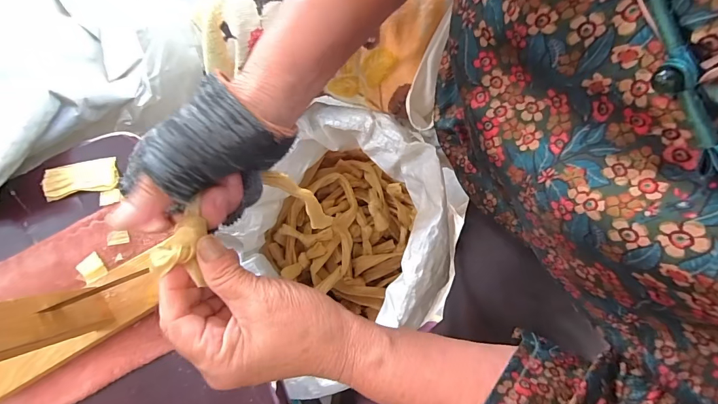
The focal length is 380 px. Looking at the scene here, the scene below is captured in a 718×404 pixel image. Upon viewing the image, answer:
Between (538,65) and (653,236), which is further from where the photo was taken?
(538,65)

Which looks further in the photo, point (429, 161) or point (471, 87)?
point (429, 161)

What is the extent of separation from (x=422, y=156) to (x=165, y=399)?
1.175 feet

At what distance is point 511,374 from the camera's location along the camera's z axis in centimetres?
24.1

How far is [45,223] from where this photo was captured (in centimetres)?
35.3

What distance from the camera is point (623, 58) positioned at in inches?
6.36

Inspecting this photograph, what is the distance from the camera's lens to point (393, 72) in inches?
16.50

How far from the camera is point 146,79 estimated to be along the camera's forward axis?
0.45m

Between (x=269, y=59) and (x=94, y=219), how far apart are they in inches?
9.58

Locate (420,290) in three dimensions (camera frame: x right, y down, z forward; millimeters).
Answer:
(67, 97, 414)

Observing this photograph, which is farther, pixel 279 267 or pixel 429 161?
pixel 279 267

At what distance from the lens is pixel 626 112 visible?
0.553 feet

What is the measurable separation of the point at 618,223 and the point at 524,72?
0.305ft

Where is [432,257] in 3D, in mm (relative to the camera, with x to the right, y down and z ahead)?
(81, 61, 416)

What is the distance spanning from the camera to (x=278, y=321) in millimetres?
215

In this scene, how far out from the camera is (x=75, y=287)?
340 millimetres

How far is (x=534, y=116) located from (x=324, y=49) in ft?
0.45

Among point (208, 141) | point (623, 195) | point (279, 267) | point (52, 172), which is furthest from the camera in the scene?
point (279, 267)

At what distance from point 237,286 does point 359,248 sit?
398mm

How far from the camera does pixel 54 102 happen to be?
375 mm

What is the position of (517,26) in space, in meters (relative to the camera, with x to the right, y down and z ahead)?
(0.079, -0.087, 0.187)

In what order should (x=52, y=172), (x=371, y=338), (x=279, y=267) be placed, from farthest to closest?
(x=279, y=267) > (x=52, y=172) > (x=371, y=338)

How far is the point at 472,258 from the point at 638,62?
0.27m
